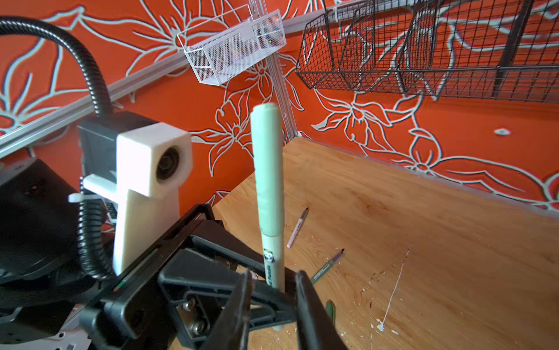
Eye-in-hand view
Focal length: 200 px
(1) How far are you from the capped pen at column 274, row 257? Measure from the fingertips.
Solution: About 1.1 centimeters.
